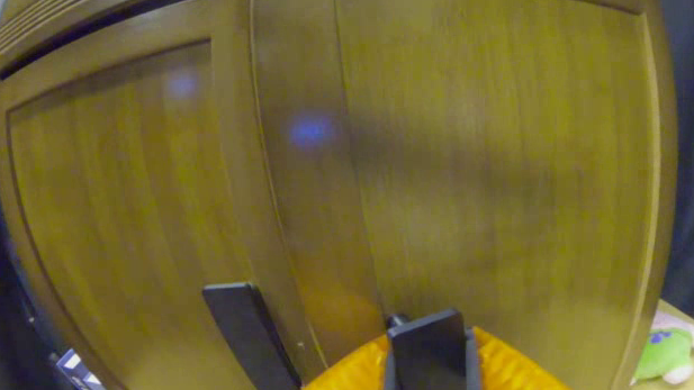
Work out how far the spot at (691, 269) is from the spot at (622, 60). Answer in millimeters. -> Roughly 919 millimeters.
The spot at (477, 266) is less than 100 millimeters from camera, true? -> No.
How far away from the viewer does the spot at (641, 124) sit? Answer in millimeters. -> About 173 millimeters.
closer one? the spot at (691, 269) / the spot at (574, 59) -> That's the spot at (574, 59).
